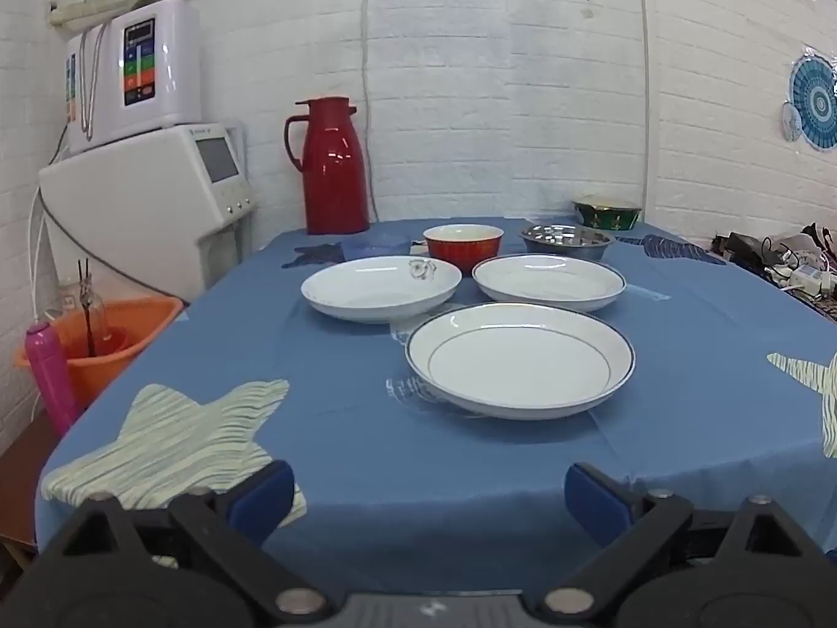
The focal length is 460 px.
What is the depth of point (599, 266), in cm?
54.1
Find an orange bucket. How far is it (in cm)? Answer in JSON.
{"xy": [140, 320], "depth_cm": 81.0}
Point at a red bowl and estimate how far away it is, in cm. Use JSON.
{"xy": [461, 245], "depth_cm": 57.0}
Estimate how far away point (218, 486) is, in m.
0.25
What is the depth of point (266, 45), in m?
0.81
